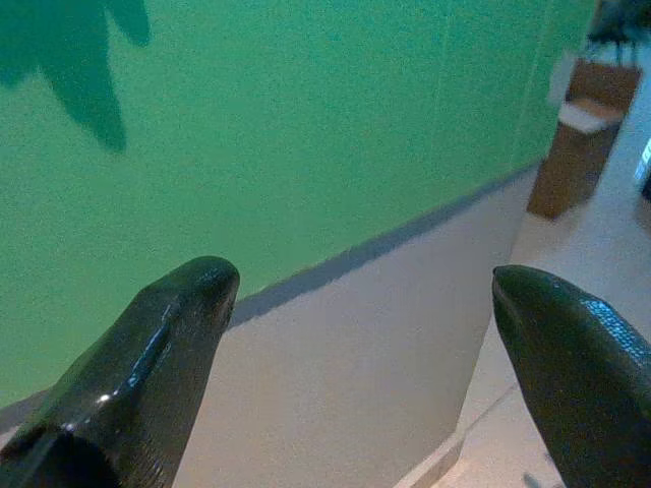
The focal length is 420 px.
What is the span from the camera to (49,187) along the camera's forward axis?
0.498 ft

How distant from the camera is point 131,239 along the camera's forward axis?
0.18 metres

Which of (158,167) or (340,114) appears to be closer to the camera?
(158,167)

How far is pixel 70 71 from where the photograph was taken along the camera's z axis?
0.14 meters

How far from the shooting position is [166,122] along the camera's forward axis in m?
0.17

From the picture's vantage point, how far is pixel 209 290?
85mm

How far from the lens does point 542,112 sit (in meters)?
0.37

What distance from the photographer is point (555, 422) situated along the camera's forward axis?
7.7cm

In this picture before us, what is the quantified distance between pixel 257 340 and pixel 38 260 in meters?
0.15

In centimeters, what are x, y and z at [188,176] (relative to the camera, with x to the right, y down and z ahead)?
(-6.2, -2.9, 18.4)

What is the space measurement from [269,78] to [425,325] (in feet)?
1.09

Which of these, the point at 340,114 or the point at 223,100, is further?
the point at 340,114

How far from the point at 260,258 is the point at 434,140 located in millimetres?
147

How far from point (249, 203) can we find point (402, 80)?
0.379 feet

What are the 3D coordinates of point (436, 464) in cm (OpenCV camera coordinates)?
(19.3, 39.6, 74.1)

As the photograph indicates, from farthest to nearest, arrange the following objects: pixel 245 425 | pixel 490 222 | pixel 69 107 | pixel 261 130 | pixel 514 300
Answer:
pixel 490 222 → pixel 245 425 → pixel 261 130 → pixel 69 107 → pixel 514 300

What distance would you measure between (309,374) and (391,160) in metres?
0.19

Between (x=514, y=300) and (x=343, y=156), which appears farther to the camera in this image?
(x=343, y=156)

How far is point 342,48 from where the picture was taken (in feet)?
0.68

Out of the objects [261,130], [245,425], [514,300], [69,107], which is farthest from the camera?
[245,425]

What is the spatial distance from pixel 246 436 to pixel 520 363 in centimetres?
29.2

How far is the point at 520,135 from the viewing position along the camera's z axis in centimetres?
36.5

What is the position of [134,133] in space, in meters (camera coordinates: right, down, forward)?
(-0.076, -0.043, 0.162)
